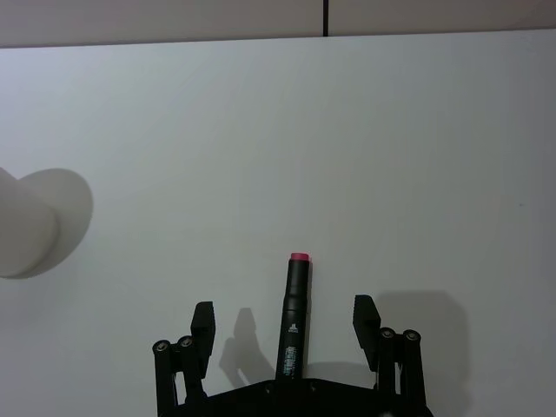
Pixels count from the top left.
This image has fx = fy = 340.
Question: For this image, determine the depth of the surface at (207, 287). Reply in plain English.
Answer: About 238 mm.

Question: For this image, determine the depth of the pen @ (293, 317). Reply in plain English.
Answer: About 205 mm.

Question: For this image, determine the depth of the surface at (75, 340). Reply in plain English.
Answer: About 234 mm.

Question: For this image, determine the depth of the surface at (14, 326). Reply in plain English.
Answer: About 241 mm.

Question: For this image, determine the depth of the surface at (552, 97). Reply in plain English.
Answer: About 268 mm.

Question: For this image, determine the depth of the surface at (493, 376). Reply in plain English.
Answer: About 201 mm.

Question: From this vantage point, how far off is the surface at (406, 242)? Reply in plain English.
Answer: Estimated at 237 mm.

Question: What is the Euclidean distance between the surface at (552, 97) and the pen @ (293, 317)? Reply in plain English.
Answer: They're about 267 mm apart.

